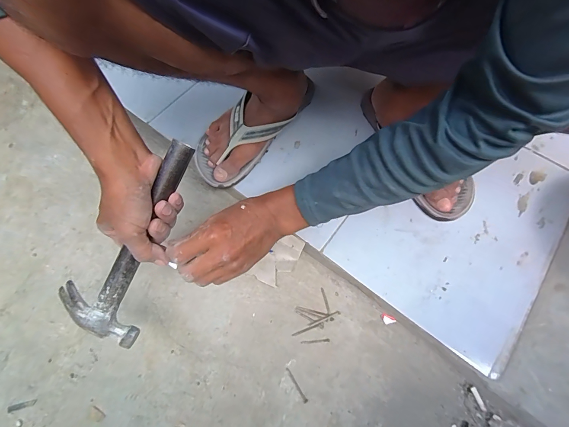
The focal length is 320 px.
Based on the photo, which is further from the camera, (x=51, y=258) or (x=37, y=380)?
(x=51, y=258)

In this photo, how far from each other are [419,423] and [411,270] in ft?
0.669

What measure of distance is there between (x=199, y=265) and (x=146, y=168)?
0.117m

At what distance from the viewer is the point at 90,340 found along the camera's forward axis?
482 millimetres

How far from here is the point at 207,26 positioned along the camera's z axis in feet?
0.829

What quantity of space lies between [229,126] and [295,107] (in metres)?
0.120

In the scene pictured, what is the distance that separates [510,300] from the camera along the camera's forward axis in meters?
0.476

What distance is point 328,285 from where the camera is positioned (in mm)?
515

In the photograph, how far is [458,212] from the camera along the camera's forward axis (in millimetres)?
511

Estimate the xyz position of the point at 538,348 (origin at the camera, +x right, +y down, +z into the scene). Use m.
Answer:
(0.347, 0.183, 0.446)

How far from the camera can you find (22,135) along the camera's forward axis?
615 millimetres

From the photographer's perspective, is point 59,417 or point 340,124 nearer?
point 59,417

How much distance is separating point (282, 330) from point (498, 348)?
303 millimetres

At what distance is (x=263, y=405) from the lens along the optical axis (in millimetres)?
455

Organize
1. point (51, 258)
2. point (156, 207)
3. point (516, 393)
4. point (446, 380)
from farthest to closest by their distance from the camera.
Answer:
point (51, 258)
point (446, 380)
point (516, 393)
point (156, 207)

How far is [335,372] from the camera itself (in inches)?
18.59

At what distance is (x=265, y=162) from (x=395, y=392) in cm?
40.4

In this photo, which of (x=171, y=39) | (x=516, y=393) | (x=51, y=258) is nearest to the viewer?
(x=171, y=39)

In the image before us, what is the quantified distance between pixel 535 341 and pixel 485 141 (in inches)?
13.98

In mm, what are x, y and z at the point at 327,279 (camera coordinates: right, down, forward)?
(70, 104, 518)

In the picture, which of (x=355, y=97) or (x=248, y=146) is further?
(x=355, y=97)

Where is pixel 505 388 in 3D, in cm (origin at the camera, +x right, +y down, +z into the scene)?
(28.8, 22.6, 42.8)

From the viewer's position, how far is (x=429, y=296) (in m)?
0.477
